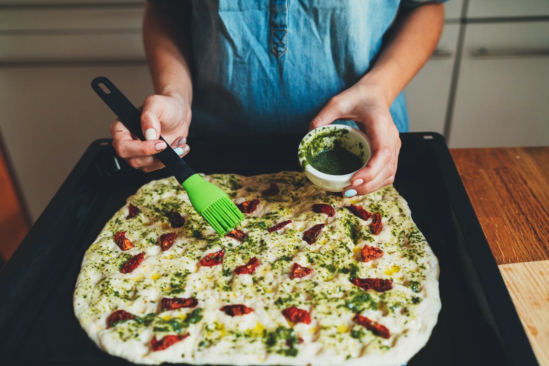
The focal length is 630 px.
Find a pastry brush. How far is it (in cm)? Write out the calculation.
Pixel: (175, 164)
Edges: (95, 78), (233, 228)
Span in the image = sqrt((233 - 95)**2 + (228 - 78)**2) = 204 px
True span ~ 21.5 cm
Distance = focal length * true span / span in the image = 630 * 21.5 / 204 = 66.4 cm
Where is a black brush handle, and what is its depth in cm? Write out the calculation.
Pixel: (135, 126)
Edges: (95, 78), (187, 177)
Span in the image = sqrt((187 - 95)**2 + (177 - 78)**2) = 135 px
True span ~ 14.7 cm
Distance = focal length * true span / span in the image = 630 * 14.7 / 135 = 68.6 cm
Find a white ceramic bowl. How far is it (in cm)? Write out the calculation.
Pixel: (325, 143)
Edges: (305, 173), (362, 131)
Span in the image = sqrt((362 - 305)**2 + (173 - 131)**2) = 71 px
True span ~ 7.5 cm
Distance = focal length * true span / span in the image = 630 * 7.5 / 71 = 66.5 cm
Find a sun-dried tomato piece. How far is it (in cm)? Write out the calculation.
Pixel: (371, 326)
Edges: (354, 316), (390, 336)
Span in the image = sqrt((390 - 354)**2 + (336 - 316)**2) = 41 px
True span ~ 3.8 cm
Distance = focal length * true span / span in the image = 630 * 3.8 / 41 = 58.4 cm
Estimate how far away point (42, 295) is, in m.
0.635
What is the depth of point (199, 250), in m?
0.670
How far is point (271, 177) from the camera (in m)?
0.777
